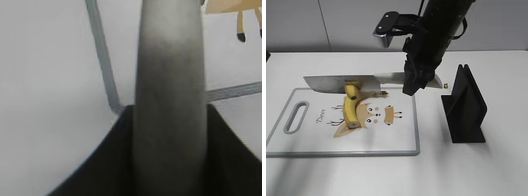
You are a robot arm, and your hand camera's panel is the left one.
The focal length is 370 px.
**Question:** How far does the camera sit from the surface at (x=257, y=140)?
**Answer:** Roughly 27cm.

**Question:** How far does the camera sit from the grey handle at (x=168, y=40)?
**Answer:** Roughly 9cm.

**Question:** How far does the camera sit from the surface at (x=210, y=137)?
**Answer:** Roughly 10cm.

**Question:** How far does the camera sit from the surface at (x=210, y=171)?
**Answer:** Roughly 9cm.

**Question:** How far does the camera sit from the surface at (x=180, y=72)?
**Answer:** Roughly 9cm.

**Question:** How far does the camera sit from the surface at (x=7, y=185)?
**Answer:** Roughly 31cm.

